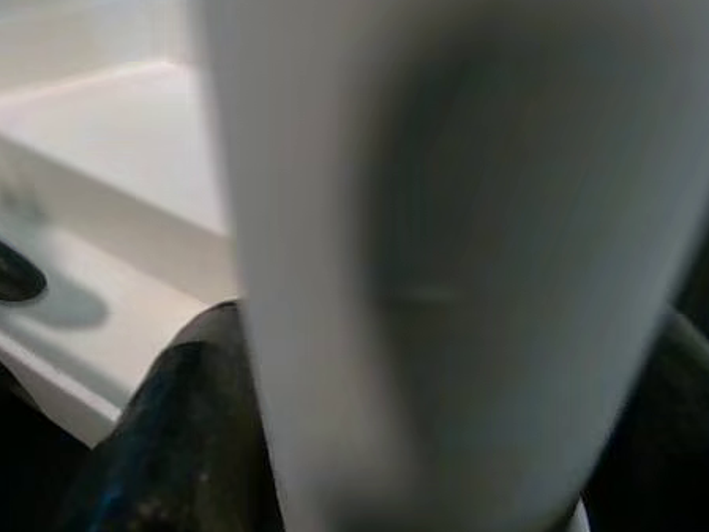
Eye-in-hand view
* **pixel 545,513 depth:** 0.06 m
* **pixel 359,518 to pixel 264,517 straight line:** 0.01 m
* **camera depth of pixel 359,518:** 0.06 m
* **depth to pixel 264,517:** 0.07 m
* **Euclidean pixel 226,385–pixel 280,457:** 0.01 m
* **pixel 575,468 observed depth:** 0.06 m
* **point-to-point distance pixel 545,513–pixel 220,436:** 0.03 m
